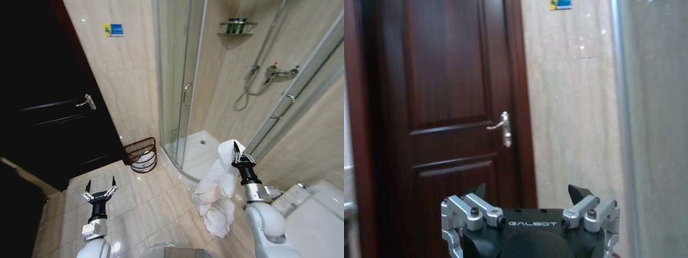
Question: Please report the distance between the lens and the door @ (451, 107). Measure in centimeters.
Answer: 95.0cm.

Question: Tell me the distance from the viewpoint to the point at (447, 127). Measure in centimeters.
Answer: 94.5cm.

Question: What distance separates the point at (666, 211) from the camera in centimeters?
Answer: 91.7cm.

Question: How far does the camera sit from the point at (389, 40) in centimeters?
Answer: 92.0cm.

